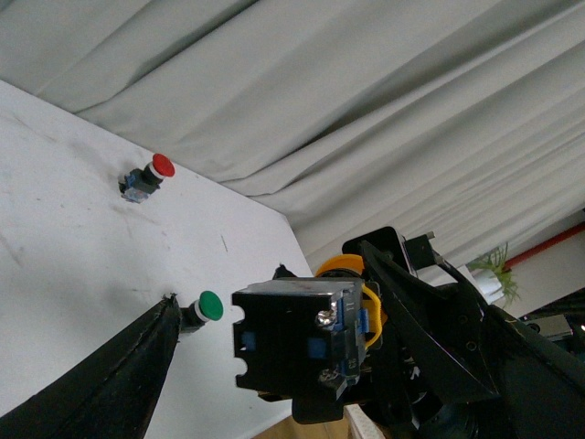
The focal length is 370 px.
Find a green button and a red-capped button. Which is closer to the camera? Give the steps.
Green button: at (210, 304), depth ≈ 43.0 cm
Red-capped button: at (163, 165), depth ≈ 50.1 cm
Depths: 43.0 < 50.1
Answer: green button
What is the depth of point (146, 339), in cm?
8.1
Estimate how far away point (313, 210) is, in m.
1.06
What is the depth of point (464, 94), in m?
0.73
